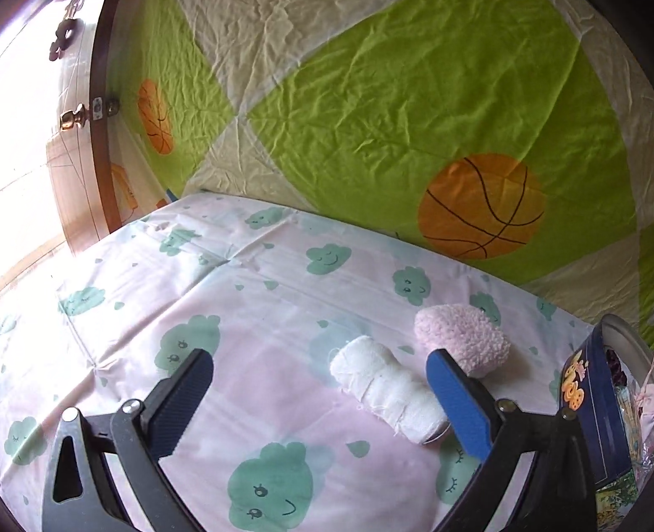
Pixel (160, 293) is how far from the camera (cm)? 20.5 centimetres.
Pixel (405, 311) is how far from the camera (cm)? 23.0 centimetres.
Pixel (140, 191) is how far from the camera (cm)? 51.4 centimetres.
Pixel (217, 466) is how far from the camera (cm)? 10.2 centimetres.
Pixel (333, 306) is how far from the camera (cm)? 22.4 centimetres.
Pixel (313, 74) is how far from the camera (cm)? 22.6 centimetres.
